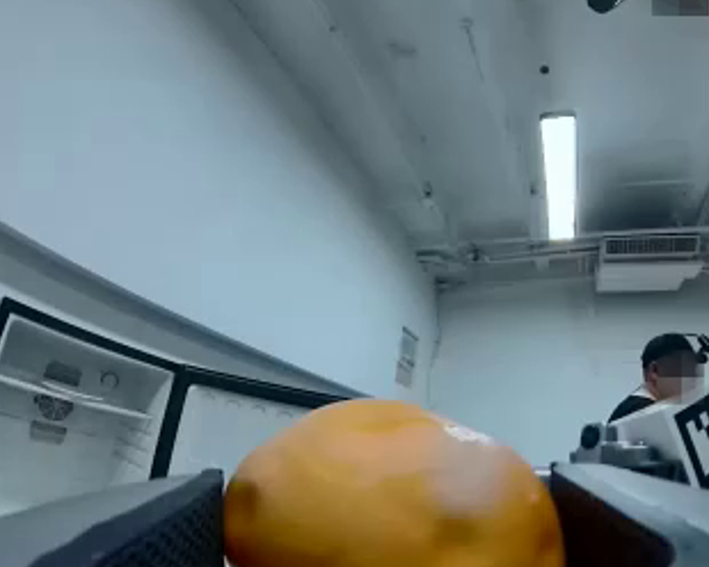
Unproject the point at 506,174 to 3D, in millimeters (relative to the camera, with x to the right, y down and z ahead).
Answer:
(1245, -914, 2633)

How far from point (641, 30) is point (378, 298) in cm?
263.1

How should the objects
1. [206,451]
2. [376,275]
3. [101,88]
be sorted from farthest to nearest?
[376,275]
[101,88]
[206,451]

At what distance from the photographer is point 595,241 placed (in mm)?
2792

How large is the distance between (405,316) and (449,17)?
2.431 meters

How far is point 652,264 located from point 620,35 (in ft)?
6.123

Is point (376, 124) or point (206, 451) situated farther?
point (376, 124)

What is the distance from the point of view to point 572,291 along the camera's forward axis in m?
3.225

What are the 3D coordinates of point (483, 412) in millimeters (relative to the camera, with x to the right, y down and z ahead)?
(1273, 1288, 3140)

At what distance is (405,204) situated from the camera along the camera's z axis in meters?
2.964

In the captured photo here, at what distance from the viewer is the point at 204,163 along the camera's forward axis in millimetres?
1554

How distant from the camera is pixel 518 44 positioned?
171.4 centimetres

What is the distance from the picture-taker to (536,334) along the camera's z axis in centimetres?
323.1

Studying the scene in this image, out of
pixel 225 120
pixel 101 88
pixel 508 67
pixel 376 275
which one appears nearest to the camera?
pixel 101 88

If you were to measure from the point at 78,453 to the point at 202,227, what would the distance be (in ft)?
3.550

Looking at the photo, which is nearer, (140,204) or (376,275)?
(140,204)

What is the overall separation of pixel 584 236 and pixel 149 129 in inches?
115.15

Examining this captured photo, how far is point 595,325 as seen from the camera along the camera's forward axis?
9.740 ft

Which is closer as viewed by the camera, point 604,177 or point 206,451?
point 206,451

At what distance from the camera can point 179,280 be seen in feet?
4.671

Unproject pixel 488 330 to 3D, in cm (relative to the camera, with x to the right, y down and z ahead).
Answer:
(143.3, 50.2, 350.6)

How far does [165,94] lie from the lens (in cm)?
136.9

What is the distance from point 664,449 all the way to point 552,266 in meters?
3.855
